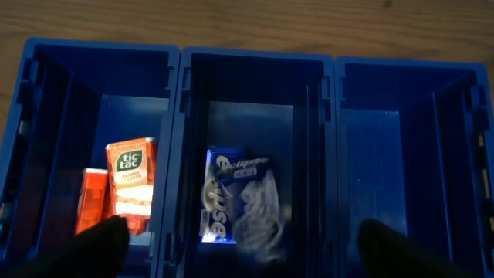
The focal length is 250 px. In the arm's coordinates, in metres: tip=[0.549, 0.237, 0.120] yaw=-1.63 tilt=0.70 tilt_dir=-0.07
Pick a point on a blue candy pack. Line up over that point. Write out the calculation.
Blue candy pack: pixel (232, 201)
Where the gripper would land: (244, 206)
Gap right in the image ≈ -0.009 m
Gap up in the image ≈ 0.003 m
Image right, in the arm's axes = (cos(yaw), sin(yaw)) = (cos(-1.63), sin(-1.63)) = (-0.059, -0.998)
Image up, in the arm's axes = (-sin(yaw), cos(yaw)) = (0.998, -0.059)
Move = gap right × image right + gap up × image up = -0.009 × (-0.059, -0.998) + 0.003 × (0.998, -0.059) = (0.004, 0.009) m
New position = tip + move = (0.549, 0.237) + (0.004, 0.009) = (0.553, 0.246) m
Distance to move = √(0.004² + 0.009²) = 0.010 m
Lined up already (within 0.02 m)? 0.010 < 0.02, so yes
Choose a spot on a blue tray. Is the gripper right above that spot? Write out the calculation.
Blue tray: pixel (179, 116)
Where the gripper would land: (244, 206)
Gap right in the image ≈ -0.041 m
Gap up in the image ≈ 0.055 m
Image right, in the arm's axes = (cos(yaw), sin(yaw)) = (cos(-1.63), sin(-1.63)) = (-0.059, -0.998)
Image up, in the arm's axes = (-sin(yaw), cos(yaw)) = (0.998, -0.059)
Move = gap right × image right + gap up × image up = -0.041 × (-0.059, -0.998) + 0.055 × (0.998, -0.059) = (0.057, 0.038) m
New position = tip + move = (0.549, 0.237) + (0.057, 0.038) = (0.606, 0.275) m
Distance to move = √(0.057² + 0.038²) = 0.069 m
Lined up (within 0.02 m)? 0.069 ≥ 0.02, so no
